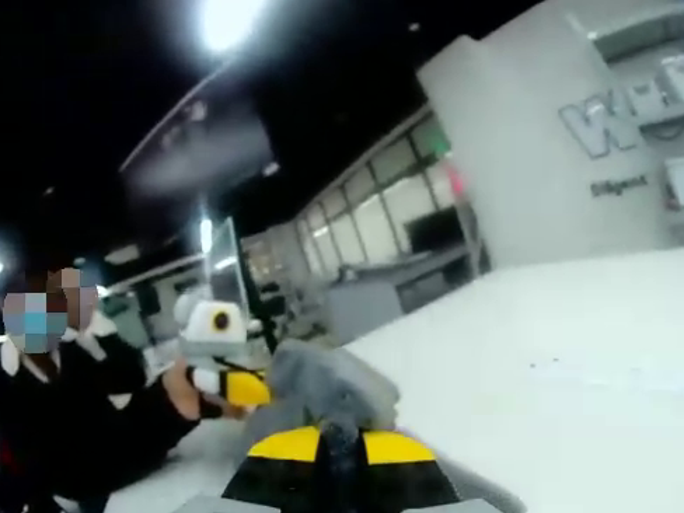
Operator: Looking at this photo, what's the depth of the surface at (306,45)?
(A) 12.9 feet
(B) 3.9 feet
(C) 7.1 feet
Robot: C
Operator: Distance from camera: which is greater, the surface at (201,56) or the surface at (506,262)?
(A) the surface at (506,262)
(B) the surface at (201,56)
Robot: A
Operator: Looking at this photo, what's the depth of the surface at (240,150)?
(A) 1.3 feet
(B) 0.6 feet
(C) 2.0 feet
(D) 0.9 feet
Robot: C
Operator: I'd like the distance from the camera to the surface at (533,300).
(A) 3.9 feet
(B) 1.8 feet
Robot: B
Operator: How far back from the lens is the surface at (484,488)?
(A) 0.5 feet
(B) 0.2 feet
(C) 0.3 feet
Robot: A
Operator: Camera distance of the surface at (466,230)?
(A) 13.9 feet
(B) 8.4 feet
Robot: B
